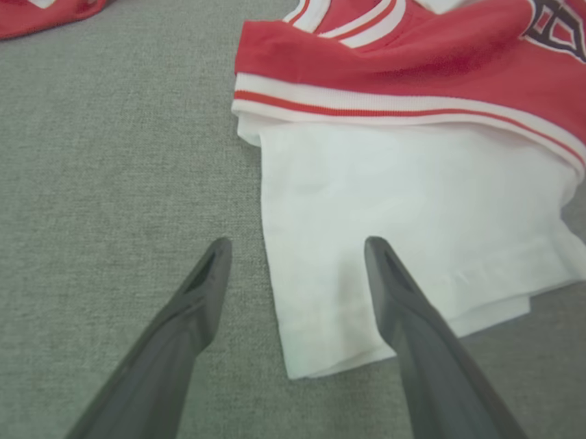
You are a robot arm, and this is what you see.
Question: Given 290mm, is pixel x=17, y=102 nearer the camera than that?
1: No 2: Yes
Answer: 2

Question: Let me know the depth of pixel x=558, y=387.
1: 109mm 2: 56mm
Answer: 1

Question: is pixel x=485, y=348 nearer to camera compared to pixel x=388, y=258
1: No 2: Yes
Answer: 1

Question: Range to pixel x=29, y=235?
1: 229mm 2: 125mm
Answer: 2

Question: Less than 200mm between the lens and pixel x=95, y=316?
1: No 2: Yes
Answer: 2

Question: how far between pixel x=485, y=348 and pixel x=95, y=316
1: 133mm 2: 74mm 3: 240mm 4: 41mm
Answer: 1

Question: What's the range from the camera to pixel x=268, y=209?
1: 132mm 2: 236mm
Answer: 1

